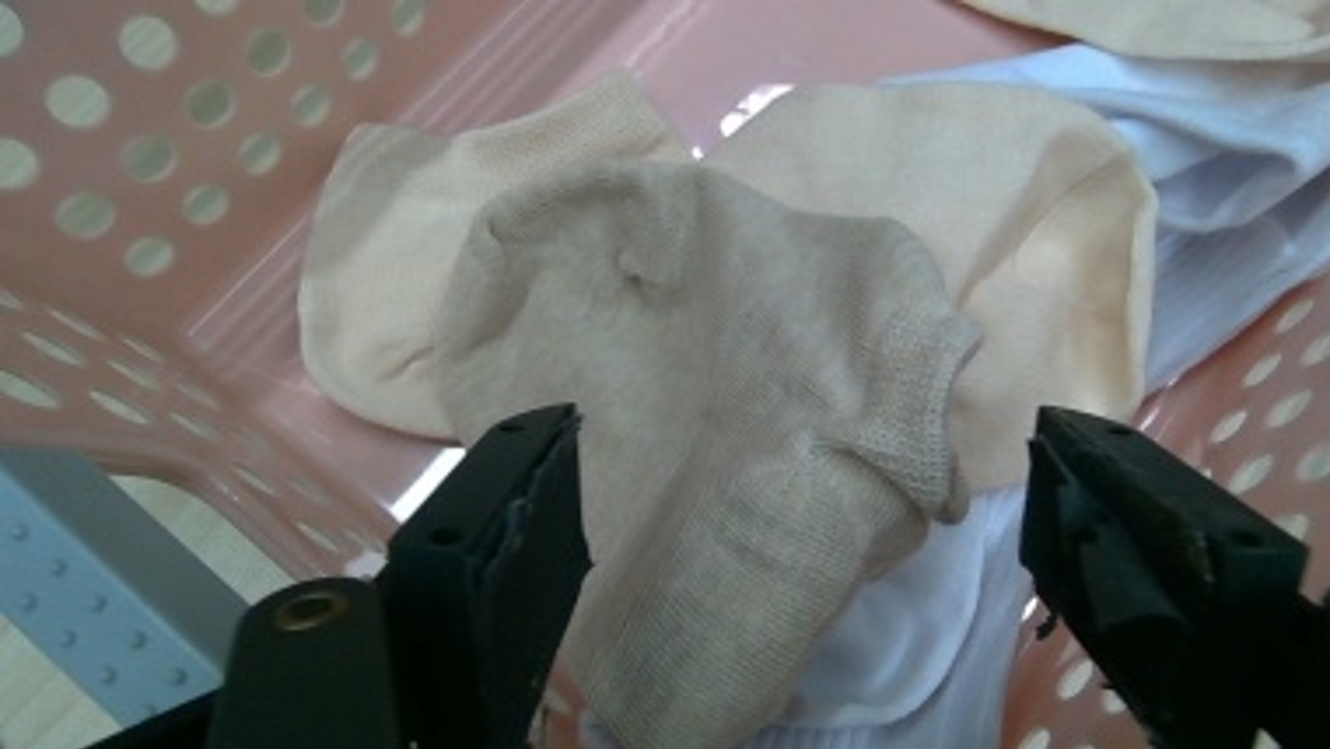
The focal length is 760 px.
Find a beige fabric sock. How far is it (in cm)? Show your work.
Position in the image: (414, 180)
Endpoints: (315, 384), (554, 105)
Size in pixels = sqrt((554 - 315)^2 + (384 - 105)^2) = 367 px
Physical size: about 8.2 cm
Distance from the camera = focal length * physical size / size in pixels = 760 * 8.2 / 367 = 17.0 cm
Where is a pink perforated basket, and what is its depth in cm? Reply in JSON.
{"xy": [183, 110], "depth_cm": 14.0}
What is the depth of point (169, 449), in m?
0.114
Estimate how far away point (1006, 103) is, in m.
0.147
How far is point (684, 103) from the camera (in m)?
0.189
